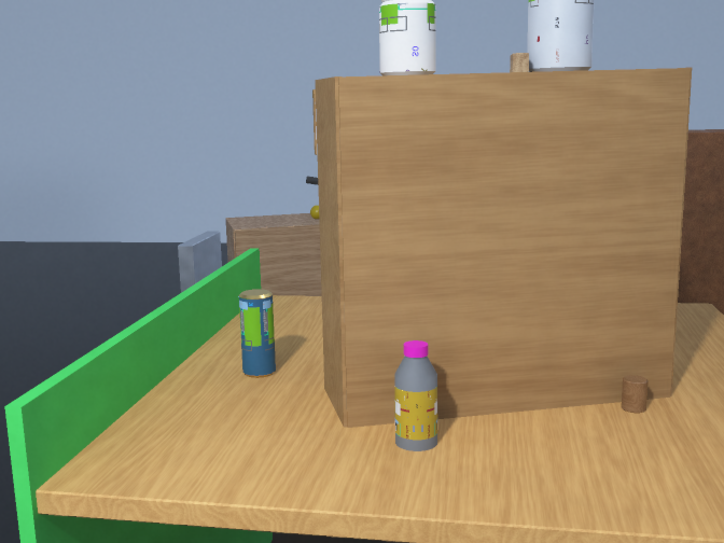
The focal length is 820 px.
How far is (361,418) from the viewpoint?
3.593 ft

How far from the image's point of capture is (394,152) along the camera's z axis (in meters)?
1.032

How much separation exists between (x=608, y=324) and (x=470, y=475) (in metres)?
0.330

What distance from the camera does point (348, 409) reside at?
1.089m

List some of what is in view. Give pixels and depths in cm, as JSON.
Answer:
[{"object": "bottle", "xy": [416, 400], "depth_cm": 100.5}, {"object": "block", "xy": [519, 63], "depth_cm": 109.4}, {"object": "can", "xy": [256, 333], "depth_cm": 127.5}, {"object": "cylinder", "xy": [635, 393], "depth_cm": 112.6}]

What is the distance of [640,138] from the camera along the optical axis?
1.099 m

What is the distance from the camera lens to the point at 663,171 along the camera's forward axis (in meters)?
1.116

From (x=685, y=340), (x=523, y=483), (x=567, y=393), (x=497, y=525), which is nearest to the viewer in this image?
(x=497, y=525)

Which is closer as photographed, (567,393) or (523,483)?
(523,483)

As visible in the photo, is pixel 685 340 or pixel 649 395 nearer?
pixel 649 395

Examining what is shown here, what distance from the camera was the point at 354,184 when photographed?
1.030 meters

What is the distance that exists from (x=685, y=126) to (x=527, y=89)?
230 mm

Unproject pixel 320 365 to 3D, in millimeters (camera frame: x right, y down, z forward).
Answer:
(-68, 155, 1349)

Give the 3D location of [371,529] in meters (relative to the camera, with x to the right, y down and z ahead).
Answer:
(0.010, 0.273, 0.869)

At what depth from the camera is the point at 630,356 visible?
1162mm

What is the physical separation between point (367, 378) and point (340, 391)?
1.71 inches

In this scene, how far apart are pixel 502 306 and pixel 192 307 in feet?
1.890

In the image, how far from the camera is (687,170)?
2.645 meters
